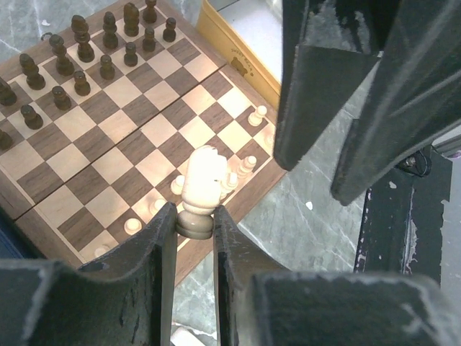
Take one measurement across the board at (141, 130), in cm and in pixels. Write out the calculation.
True span: about 28.9 cm
Endpoints: (0, 205), (242, 77)
Apparent span = sqrt((242 - 0)^2 + (205 - 77)^2) = 274 px
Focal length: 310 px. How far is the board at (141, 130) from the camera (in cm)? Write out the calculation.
Depth = focal length * true span / apparent span = 310 * 28.9 / 274 = 32.7 cm
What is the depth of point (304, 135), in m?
0.141
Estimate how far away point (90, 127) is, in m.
0.318
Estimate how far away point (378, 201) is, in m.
0.401
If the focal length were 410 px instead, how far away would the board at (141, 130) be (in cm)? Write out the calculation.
Depth = focal length * true span / apparent span = 410 * 28.9 / 274 = 43.2 cm
